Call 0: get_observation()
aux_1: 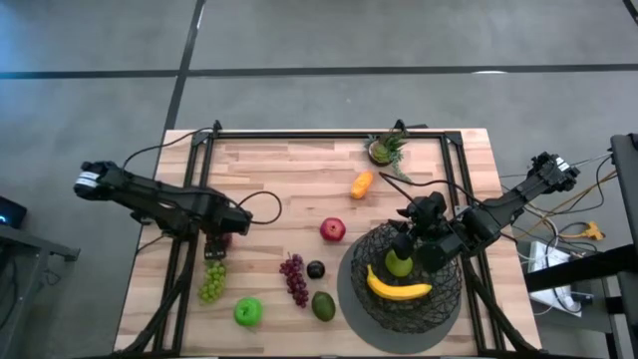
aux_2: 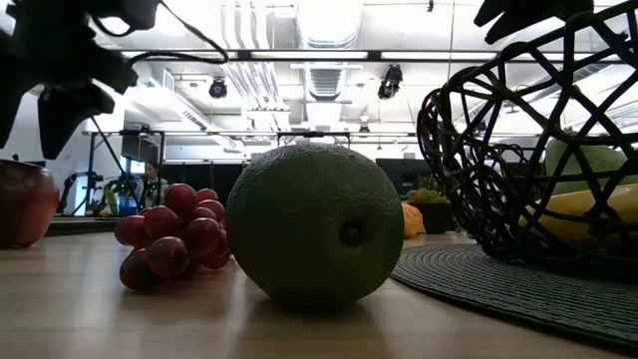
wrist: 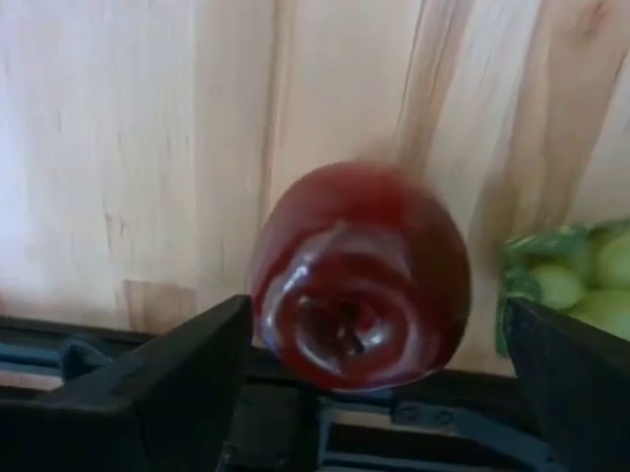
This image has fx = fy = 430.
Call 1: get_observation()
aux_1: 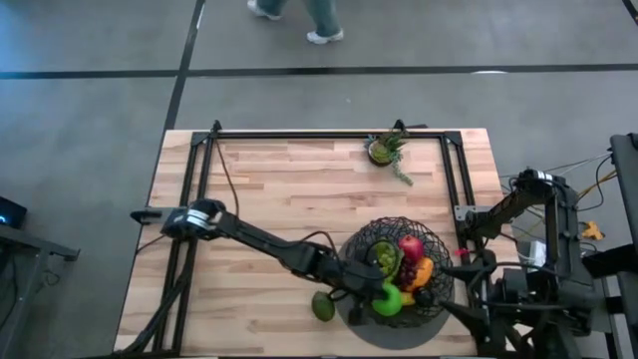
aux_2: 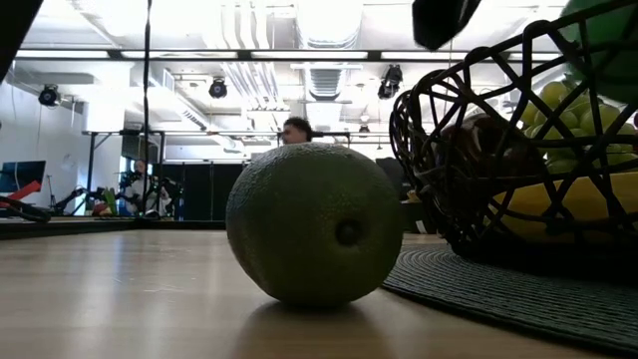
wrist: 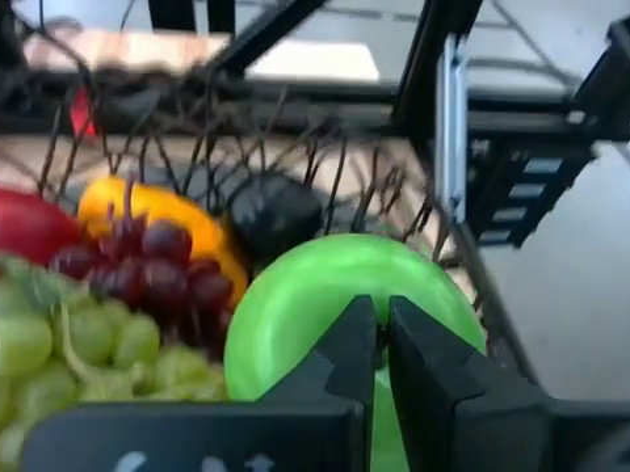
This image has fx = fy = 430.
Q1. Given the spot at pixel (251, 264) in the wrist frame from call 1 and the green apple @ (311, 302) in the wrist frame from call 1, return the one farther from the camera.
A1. the spot at pixel (251, 264) in the wrist frame from call 1

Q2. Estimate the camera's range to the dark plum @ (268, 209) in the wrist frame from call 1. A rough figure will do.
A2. 10 inches

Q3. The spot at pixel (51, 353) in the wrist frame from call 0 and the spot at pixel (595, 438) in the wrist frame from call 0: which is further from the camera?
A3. the spot at pixel (51, 353) in the wrist frame from call 0

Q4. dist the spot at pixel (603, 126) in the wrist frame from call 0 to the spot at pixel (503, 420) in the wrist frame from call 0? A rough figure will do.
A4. 7 inches

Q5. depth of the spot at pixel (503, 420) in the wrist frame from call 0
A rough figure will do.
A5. 10 inches

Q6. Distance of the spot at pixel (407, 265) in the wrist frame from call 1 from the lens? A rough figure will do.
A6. 4 inches

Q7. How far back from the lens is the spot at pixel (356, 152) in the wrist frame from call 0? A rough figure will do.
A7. 9 inches

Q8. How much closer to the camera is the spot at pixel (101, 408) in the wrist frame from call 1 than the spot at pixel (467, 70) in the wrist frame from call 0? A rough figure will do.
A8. 7 inches

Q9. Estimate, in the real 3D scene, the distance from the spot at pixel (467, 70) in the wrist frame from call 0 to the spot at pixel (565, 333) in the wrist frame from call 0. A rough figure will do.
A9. 7 inches

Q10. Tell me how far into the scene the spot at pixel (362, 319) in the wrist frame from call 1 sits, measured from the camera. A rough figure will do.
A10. 3 inches

